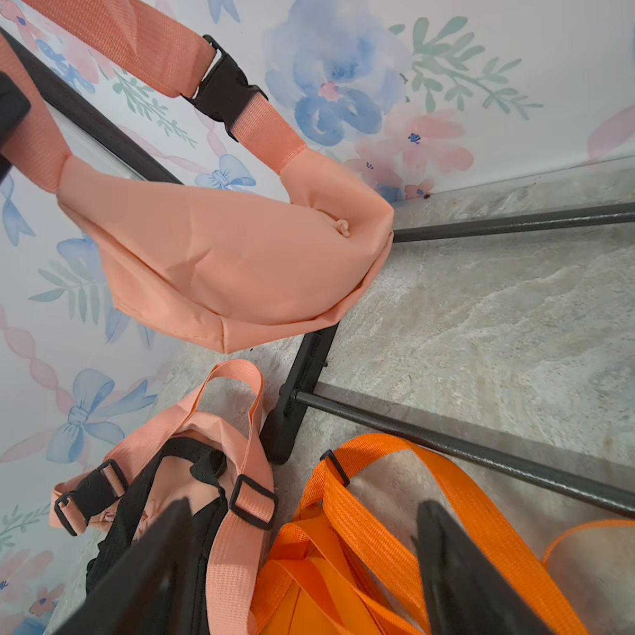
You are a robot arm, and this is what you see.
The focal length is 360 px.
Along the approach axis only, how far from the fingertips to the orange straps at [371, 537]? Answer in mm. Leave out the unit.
95
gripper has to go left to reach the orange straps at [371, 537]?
no
